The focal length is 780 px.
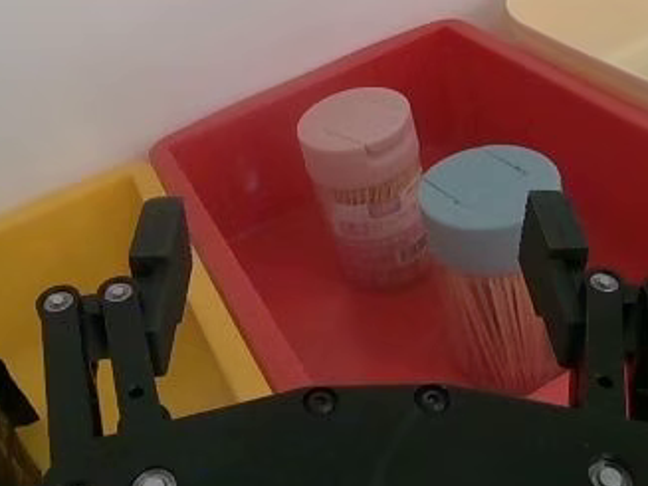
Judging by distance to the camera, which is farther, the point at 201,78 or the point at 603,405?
the point at 201,78

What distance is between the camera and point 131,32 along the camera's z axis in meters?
0.367

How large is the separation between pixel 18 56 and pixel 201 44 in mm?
87

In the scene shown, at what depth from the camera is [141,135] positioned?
405 millimetres

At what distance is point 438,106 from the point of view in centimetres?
45.8

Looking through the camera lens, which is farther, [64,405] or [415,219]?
[415,219]

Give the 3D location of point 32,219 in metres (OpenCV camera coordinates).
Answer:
(-0.142, -0.012, 0.383)

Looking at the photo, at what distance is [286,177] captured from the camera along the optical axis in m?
0.441

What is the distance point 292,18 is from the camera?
39.8 centimetres

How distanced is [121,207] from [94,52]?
8.0 centimetres

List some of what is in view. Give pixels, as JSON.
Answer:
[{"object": "yellow bin", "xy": [48, 272]}]

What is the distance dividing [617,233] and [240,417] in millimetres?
285

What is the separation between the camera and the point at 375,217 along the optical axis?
35.8 centimetres

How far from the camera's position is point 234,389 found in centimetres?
25.8

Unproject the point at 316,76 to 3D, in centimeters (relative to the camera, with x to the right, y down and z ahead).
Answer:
(-0.4, -9.2, 42.5)

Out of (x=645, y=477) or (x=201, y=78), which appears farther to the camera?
(x=201, y=78)

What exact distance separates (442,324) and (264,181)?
0.439 ft

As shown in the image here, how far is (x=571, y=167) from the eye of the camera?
37.6 centimetres
